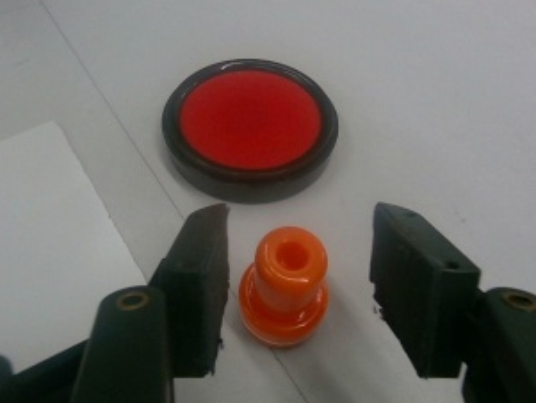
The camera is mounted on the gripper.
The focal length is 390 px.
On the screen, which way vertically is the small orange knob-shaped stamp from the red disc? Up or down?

down

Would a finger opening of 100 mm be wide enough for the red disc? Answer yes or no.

yes

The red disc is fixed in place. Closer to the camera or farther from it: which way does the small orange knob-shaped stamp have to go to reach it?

farther

